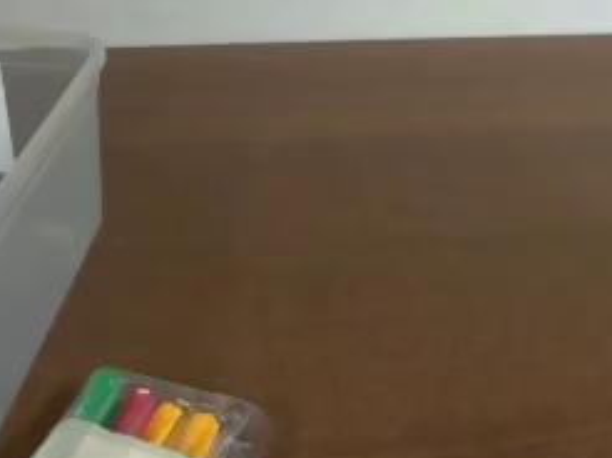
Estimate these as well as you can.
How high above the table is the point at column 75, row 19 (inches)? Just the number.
0.9
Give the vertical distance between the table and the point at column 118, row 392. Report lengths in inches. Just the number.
1.0
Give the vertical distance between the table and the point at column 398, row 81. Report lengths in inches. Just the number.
0.0
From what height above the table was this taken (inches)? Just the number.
9.7
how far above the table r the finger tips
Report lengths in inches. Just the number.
6.7
